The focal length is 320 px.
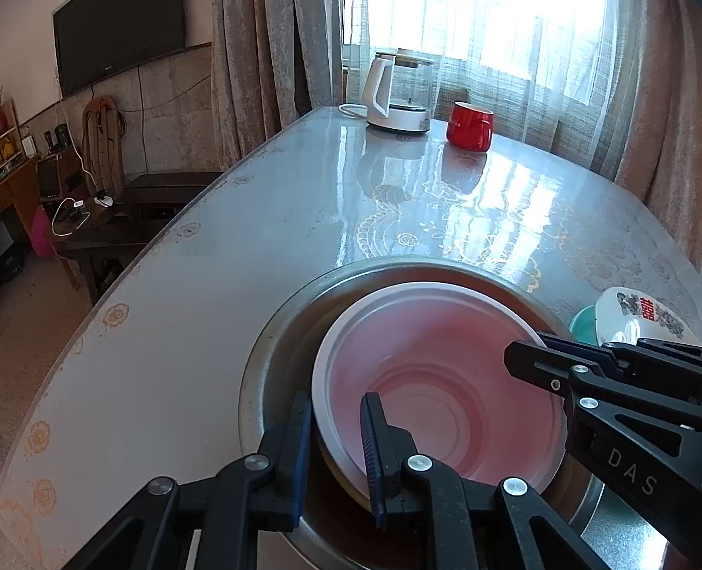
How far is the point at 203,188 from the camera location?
1130 mm

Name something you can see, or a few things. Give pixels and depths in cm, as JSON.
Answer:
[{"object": "big steel basin", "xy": [275, 370], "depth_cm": 12.8}, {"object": "pink plastic bowl", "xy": [440, 386], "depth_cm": 17.0}]

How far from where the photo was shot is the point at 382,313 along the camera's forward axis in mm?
152

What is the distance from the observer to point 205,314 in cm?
21.3

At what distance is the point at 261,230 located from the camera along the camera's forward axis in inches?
11.57

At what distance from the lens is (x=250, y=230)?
0.294m

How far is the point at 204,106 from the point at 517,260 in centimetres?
135.7

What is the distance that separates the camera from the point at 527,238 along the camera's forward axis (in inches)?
12.90

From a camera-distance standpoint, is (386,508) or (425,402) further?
(425,402)

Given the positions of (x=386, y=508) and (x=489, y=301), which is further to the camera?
(x=489, y=301)

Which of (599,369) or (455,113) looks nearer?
(599,369)

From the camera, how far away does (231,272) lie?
0.815 feet

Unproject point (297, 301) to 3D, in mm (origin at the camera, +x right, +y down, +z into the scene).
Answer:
(-26, 8, 154)

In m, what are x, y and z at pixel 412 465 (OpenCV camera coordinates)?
(0.017, 0.047, 0.072)

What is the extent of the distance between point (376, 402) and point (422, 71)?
1.103 meters

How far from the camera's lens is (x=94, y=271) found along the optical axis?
926mm

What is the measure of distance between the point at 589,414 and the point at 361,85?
1.110 metres

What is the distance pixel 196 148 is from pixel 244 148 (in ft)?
1.049
